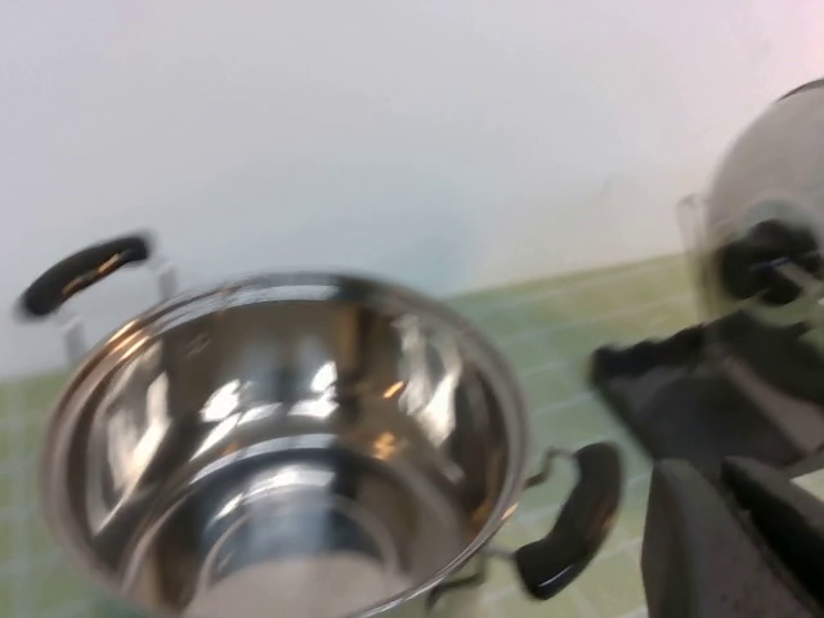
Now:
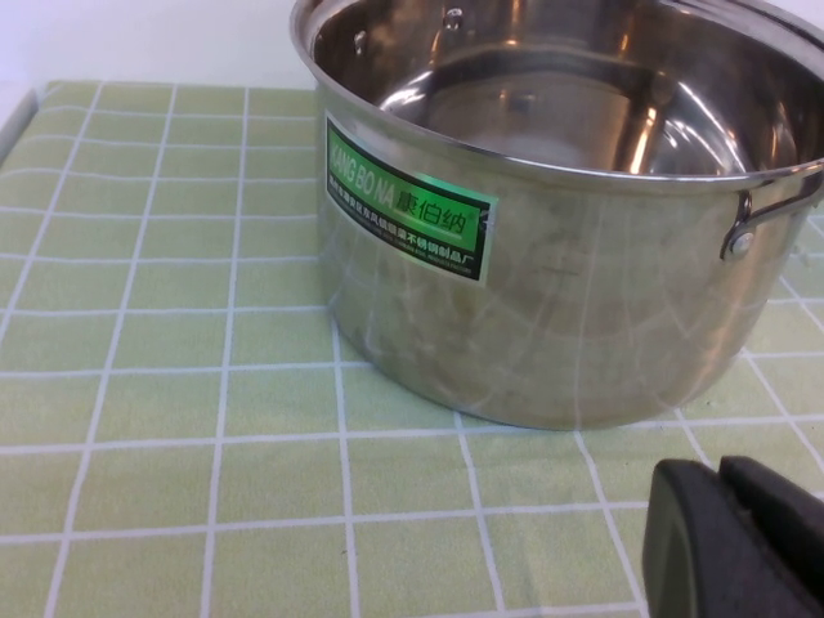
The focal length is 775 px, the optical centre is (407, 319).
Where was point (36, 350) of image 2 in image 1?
out of view
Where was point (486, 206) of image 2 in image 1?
out of view
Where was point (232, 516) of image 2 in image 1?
out of view
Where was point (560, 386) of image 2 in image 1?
out of view
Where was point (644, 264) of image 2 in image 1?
out of view
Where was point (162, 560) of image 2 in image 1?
out of view
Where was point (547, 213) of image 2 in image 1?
out of view
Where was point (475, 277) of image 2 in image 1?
out of view
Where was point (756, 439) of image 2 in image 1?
out of view
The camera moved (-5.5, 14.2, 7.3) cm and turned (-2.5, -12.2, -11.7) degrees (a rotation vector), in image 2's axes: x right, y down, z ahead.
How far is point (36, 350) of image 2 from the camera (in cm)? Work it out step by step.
In image 1: out of view, so can't triangulate
Depth by eye ~ 35.4 cm
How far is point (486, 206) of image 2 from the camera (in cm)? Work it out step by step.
In image 1: out of view, so can't triangulate
Depth by eye ~ 26.6 cm
